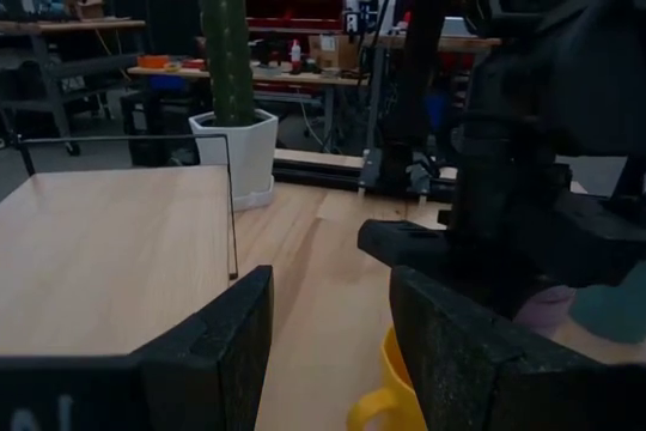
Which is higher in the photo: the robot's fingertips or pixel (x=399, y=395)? The robot's fingertips are higher in the photo.
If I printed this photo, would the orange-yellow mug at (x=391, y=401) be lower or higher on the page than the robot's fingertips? In the photo, the orange-yellow mug at (x=391, y=401) appears lower than the robot's fingertips.
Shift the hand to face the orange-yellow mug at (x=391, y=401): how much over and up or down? 4.6 centimeters to the right and 13.8 centimeters down in the gripper frame.
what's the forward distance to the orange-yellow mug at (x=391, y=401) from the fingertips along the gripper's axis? The orange-yellow mug at (x=391, y=401): 9.5 centimeters.
